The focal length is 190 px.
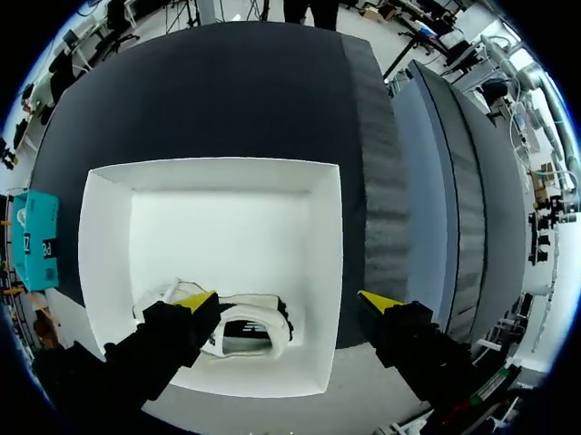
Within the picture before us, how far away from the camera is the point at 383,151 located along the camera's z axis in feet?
1.257

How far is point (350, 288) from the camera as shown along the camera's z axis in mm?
343

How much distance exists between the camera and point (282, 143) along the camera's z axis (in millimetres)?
353

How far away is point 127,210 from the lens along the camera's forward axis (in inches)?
11.35

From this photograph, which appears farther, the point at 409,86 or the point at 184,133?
the point at 409,86

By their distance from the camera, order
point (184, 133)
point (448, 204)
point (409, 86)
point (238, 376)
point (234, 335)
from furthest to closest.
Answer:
point (409, 86) → point (448, 204) → point (184, 133) → point (234, 335) → point (238, 376)

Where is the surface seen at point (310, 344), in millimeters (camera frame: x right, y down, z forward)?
(37, 206, 273)

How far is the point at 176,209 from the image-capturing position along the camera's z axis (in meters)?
0.316

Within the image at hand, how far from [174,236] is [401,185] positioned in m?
0.490

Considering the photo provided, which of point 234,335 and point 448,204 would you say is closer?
point 234,335

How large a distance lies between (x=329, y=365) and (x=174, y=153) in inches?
17.76

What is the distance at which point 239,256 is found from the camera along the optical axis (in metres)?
0.322

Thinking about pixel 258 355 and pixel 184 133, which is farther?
pixel 184 133

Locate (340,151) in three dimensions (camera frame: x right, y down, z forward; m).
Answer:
(0.108, -0.146, 0.367)

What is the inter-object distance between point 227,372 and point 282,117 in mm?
474

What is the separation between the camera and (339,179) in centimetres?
20.5

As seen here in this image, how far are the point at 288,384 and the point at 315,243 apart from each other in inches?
8.58

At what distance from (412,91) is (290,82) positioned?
61.2 cm

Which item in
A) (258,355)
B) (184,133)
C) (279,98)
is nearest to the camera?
(258,355)

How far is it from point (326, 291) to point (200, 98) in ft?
1.524

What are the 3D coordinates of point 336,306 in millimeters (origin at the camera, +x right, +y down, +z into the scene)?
(54, 95, 197)

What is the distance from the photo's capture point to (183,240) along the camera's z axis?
0.312m

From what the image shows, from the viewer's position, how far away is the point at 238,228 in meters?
0.327
